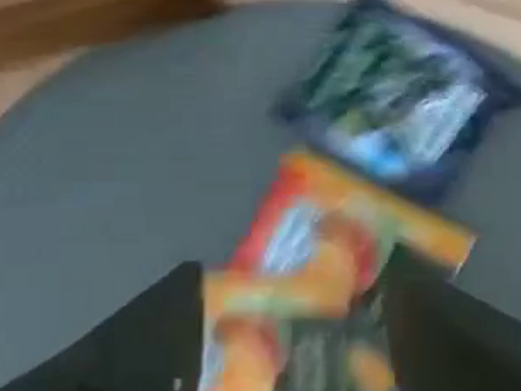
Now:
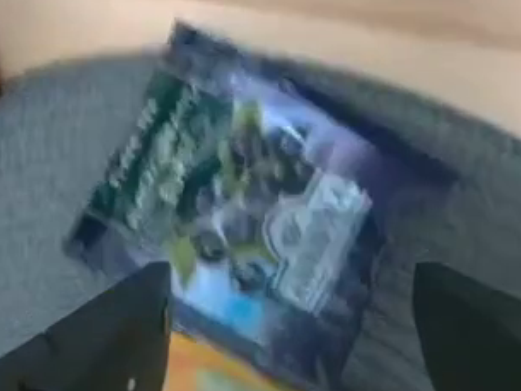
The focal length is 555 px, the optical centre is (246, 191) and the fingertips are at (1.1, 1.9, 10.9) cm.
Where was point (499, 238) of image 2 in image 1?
out of view
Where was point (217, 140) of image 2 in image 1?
[389, 59]
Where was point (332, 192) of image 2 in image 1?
[460, 95]
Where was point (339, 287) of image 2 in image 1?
[453, 148]
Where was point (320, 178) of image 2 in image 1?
[454, 86]
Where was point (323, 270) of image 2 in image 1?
[445, 138]
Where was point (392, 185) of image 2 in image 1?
[495, 96]
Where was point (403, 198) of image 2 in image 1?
[500, 105]
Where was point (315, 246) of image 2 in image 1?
[442, 124]
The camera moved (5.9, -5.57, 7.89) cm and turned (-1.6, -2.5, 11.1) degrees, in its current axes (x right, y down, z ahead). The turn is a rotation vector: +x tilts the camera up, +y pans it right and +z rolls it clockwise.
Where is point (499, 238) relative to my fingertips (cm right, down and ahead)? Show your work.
In image 1: out of view, so can't triangulate
Depth by eye ≈ 11.4 cm
Right of the camera = (x − centre x) × depth ÷ focal length = (499 − 246) × 11.4 ÷ 555 = 5.2 cm
Down from the camera = (y − centre y) × depth ÷ focal length = (238 − 191) × 11.4 ÷ 555 = 1.0 cm
Offset = (right, down, depth) − fingertips = (5.2, 1.0, 11.4) − (1.1, 1.9, 10.9) = (4.1, -0.9, 0.5) cm
Between the fingers? maybe
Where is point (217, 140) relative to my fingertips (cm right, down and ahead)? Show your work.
In image 1: (389, 59)
Lens distortion: small
With the camera's turn undone = (389, 59) rotated by (1.6, 2.5, -11.1) degrees = (386, 13)
Parallax in x = 386 − 217 = 169 px
Pixels from centre = 386 − 246 = 140 px
Depth = (focal length × move right − pixels from centre × move ahead) ÷ parallax = (555 × 5.9 − 140 × 7.89) ÷ 169 = (3274.5 − 1104.6) ÷ 169 = 2169.9 ÷ 169 = 12.8 cm
Right of the camera = (x − centre x) × depth ÷ focal length = (217 − 246) × 12.8 ÷ 555 = -0.7 cm
Down from the camera = (y − centre y) × depth ÷ focal length = (140 − 191) × 12.8 ÷ 555 = -1.2 cm
Offset = (right, down, depth) − fingertips = (-0.7, -1.2, 12.8) − (1.1, 1.9, 10.9) = (-1.8, -3.1, 1.9) cm
Between the fingers? no
